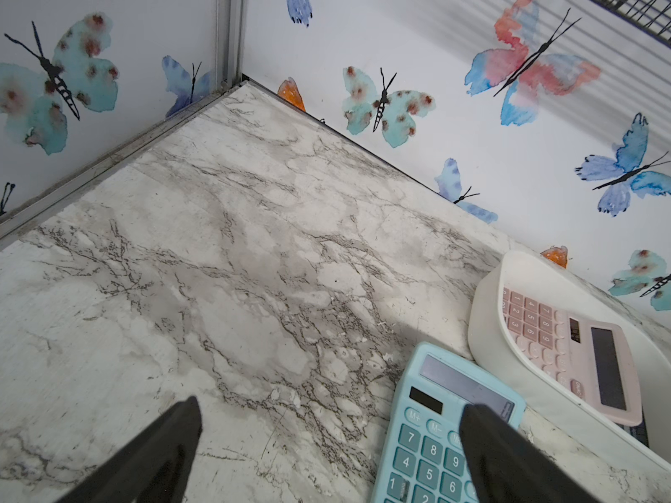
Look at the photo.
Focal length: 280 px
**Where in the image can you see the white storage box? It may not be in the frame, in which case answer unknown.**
(489, 340)

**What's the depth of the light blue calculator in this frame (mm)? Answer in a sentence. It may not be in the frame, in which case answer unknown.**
The light blue calculator sits about 235 millimetres away.

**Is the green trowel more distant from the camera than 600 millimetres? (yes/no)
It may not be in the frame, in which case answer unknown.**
unknown

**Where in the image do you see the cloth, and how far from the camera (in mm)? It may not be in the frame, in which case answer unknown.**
unknown

